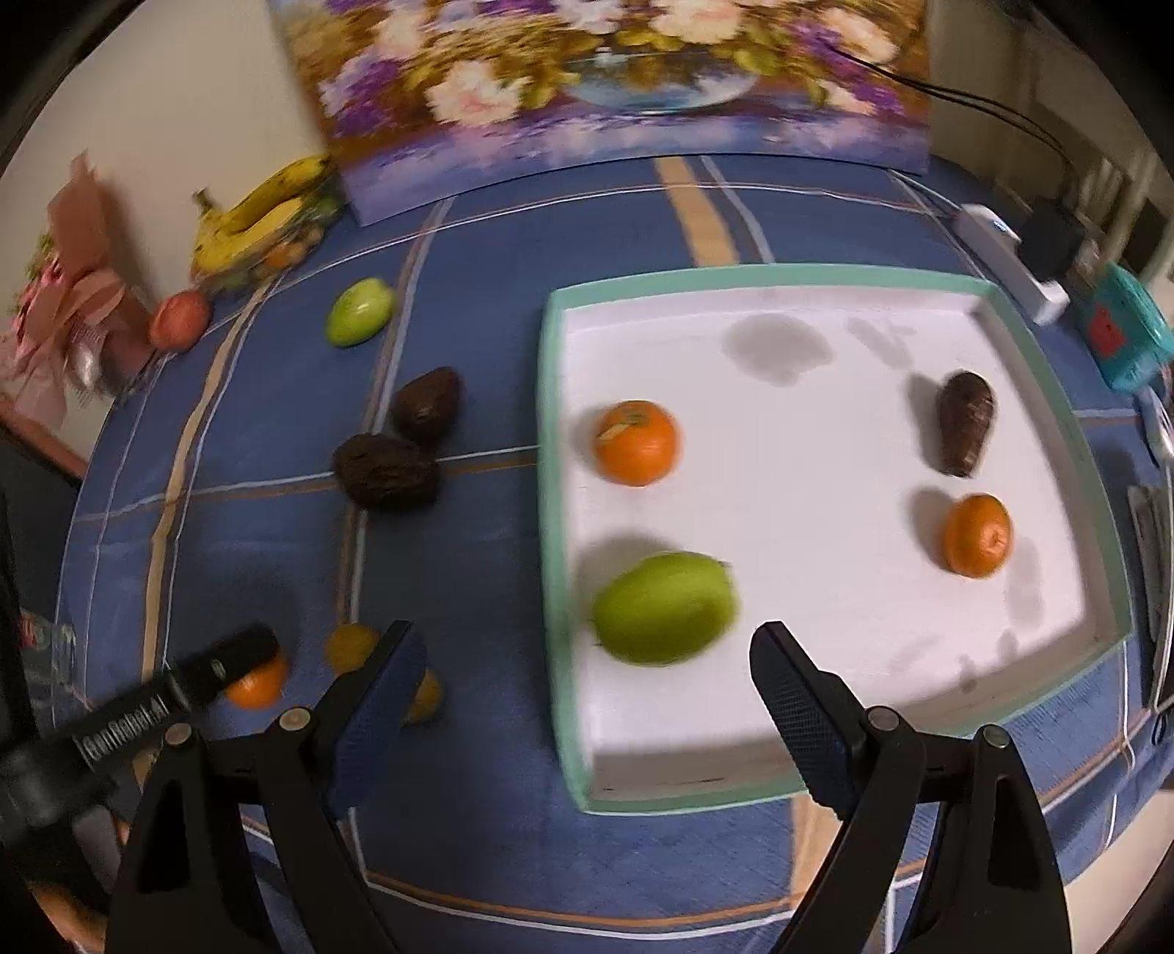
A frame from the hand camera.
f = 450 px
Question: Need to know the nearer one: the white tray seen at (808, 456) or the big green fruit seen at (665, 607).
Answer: The big green fruit.

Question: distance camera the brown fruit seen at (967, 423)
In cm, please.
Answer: 14.9 cm.

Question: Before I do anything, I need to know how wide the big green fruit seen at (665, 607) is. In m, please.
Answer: 0.050 m.

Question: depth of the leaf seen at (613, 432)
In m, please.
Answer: 0.171 m.

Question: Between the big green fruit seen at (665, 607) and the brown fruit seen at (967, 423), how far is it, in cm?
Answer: 16.7 cm.

